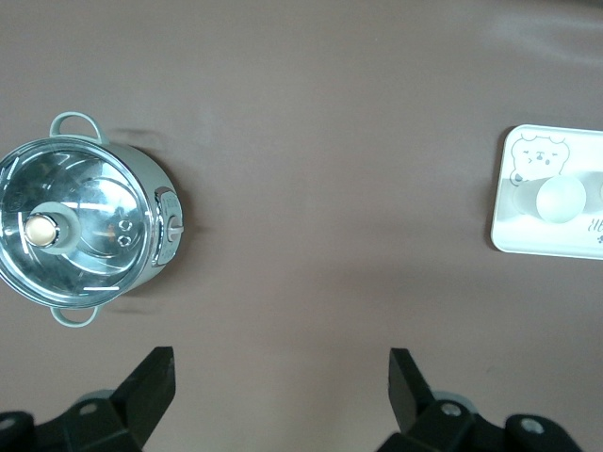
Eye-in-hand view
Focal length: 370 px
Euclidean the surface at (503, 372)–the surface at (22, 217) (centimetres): 85.0
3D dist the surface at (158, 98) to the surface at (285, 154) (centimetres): 23.2
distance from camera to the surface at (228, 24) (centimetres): 59.8
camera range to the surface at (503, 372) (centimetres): 68.4
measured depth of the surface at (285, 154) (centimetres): 62.7
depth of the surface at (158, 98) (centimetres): 61.2
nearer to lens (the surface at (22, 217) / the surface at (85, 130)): surface at (22, 217)
